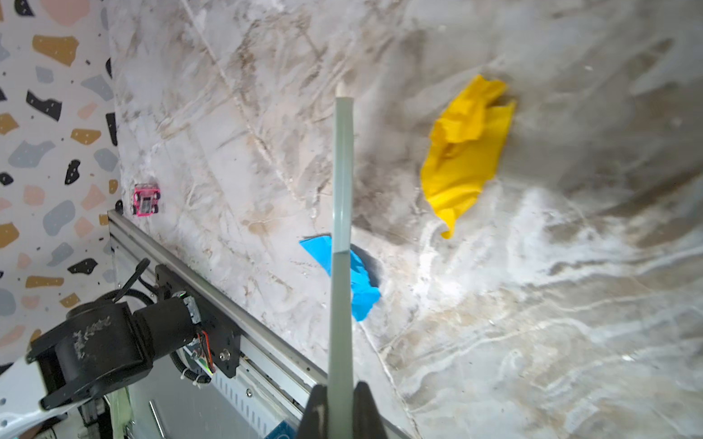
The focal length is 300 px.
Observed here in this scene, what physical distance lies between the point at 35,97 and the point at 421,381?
64.9cm

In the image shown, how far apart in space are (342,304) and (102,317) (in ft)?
1.096

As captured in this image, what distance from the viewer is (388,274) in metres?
0.225

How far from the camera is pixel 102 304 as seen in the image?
31.6cm

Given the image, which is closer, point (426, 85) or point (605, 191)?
point (605, 191)

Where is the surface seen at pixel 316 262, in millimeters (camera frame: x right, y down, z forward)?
(-31, 35, 266)

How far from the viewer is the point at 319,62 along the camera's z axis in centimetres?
23.3

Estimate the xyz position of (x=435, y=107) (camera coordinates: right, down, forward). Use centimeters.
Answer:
(5.1, -6.3, 18.9)

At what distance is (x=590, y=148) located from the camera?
0.494 feet

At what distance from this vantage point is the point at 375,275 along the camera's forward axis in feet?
0.763

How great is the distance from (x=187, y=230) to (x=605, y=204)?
0.417 m

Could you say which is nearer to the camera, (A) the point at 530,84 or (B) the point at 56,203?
(A) the point at 530,84

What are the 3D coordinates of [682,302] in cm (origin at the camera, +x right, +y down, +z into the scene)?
(14.6, 3.5, 14.0)

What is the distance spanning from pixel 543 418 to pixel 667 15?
0.193 meters

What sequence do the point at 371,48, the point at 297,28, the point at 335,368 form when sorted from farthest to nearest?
the point at 297,28 > the point at 371,48 > the point at 335,368

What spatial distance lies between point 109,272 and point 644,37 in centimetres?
79.0

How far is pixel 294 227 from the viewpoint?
27.6 cm

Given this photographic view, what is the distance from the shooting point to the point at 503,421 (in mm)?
193

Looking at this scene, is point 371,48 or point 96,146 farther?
point 96,146

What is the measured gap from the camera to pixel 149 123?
0.409 metres

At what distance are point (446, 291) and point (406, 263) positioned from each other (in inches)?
1.24

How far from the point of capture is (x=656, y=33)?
0.133 meters

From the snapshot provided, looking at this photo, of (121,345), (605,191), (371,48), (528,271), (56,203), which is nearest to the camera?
(605,191)
